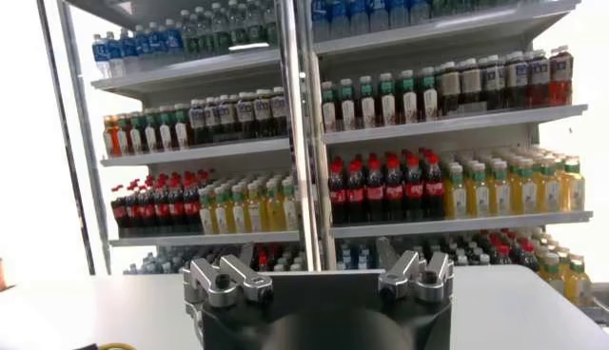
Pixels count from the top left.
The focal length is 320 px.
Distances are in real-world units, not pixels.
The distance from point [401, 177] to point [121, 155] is 119 cm.
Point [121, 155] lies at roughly 139 cm from the camera.
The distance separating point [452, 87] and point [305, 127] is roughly 53 cm.
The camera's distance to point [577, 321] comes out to 43 cm.
